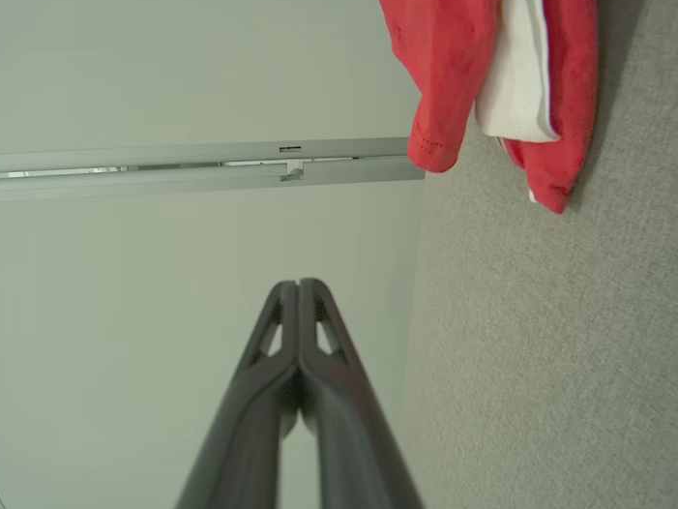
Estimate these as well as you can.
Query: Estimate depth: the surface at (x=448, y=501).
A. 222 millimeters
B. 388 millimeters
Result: B
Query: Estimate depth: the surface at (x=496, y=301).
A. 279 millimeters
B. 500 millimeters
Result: A
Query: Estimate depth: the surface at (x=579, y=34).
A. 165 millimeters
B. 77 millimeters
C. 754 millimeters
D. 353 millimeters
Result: A
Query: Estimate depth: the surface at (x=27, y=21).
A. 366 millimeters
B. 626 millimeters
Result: A
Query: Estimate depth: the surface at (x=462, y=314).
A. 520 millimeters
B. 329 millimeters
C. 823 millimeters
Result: B
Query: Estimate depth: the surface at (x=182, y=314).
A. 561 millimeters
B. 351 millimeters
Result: A
